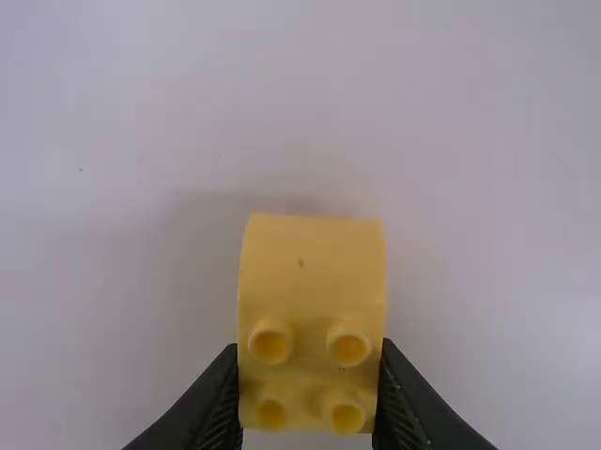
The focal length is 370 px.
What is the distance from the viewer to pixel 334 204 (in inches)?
4.33

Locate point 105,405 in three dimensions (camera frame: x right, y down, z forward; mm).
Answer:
(-63, 55, 112)

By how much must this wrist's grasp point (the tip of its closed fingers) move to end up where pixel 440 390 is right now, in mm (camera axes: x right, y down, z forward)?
(40, 16, 17)

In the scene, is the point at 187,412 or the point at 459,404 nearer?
the point at 187,412

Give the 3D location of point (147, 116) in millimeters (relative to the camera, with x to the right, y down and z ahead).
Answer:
(-48, -33, 109)

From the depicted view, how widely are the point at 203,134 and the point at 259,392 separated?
7.3 centimetres

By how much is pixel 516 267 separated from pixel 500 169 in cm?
3.0

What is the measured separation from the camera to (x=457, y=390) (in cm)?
11.2

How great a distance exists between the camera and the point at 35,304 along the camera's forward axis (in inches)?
4.37

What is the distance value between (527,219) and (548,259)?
0.046ft

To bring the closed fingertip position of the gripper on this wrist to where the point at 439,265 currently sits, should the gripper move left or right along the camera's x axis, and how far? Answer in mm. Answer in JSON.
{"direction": "right", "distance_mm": 39}

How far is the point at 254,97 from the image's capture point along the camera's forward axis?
10.9 cm

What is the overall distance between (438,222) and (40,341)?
0.127 meters

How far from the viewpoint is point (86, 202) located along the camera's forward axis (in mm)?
110

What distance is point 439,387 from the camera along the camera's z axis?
112mm

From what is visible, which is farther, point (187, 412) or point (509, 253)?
point (509, 253)

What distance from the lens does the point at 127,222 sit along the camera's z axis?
0.361 feet

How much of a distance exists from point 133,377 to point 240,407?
4.8cm

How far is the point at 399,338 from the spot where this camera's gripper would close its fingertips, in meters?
0.032

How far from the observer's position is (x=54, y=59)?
0.355ft

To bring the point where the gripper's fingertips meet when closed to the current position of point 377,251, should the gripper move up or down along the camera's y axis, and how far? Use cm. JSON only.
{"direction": "up", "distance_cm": 2.9}

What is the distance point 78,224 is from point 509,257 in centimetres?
13.1

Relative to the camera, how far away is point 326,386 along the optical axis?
82 millimetres

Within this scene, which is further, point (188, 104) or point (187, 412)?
point (188, 104)

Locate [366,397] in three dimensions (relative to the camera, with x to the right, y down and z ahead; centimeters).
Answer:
(1.3, 3.8, 8.2)
